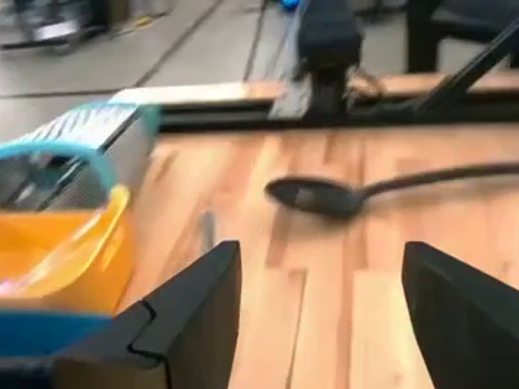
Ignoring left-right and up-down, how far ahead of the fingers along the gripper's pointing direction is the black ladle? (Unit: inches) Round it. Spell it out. fifteen inches
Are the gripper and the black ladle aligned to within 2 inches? no
